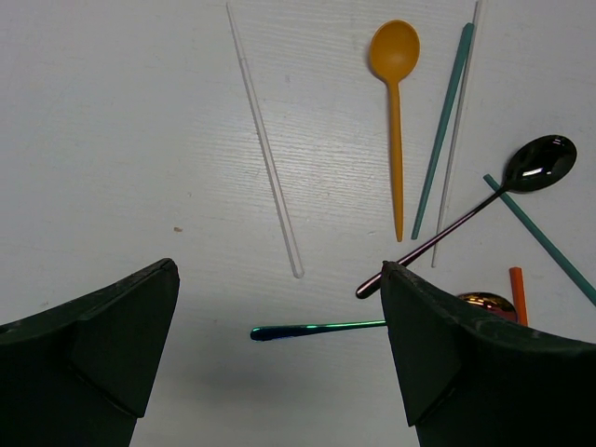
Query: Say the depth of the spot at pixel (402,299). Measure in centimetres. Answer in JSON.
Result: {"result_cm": 11.9}
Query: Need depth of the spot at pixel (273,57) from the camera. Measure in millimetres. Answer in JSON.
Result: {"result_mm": 302}
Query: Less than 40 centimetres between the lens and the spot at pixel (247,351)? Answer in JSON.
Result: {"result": true}
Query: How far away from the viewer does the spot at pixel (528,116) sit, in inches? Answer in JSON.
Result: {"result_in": 12.2}
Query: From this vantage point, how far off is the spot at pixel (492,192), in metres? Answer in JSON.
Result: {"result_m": 0.308}
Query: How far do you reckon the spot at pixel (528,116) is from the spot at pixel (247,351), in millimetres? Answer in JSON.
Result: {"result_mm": 309}
